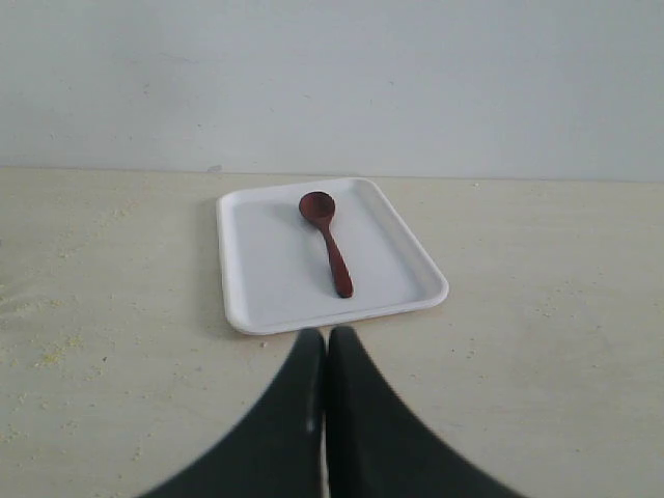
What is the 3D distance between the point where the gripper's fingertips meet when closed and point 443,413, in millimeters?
259

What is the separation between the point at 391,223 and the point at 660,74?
346 mm

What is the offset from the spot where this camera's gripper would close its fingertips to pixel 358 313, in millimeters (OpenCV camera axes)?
(24, 42, 308)

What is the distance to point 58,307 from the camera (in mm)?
452

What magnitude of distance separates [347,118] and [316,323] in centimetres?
30.6

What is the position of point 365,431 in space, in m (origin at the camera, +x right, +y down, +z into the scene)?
(0.005, 0.030, 0.075)

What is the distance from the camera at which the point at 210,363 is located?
0.392m

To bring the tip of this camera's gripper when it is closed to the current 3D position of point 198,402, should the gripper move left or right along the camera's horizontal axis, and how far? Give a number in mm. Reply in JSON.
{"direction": "left", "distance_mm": 92}

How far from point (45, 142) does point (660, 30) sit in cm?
75.1

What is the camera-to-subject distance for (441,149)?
65.2 cm

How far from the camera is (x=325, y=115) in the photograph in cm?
63.7

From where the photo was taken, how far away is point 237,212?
1.950 ft

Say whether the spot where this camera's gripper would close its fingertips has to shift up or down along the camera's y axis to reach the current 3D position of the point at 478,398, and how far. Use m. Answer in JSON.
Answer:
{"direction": "down", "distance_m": 0.089}

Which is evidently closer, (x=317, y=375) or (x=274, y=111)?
(x=317, y=375)

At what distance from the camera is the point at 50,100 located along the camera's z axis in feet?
2.135

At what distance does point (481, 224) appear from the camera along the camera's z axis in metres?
0.569

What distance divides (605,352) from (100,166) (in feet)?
2.073

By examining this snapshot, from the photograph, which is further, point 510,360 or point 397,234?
point 397,234

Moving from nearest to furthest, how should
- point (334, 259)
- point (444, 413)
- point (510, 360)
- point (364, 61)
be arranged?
point (444, 413), point (510, 360), point (334, 259), point (364, 61)

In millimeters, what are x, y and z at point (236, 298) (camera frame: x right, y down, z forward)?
(-84, 64, 454)

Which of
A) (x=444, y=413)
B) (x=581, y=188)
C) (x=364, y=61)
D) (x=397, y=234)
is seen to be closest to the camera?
(x=444, y=413)

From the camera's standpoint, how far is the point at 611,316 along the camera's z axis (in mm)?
432

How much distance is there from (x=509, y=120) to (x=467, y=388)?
0.374 m

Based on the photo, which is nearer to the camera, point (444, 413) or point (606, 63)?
point (444, 413)

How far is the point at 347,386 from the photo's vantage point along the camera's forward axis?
0.293 feet

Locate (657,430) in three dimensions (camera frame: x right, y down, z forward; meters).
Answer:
(0.212, 0.132, 0.335)

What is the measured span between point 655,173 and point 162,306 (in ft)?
1.988
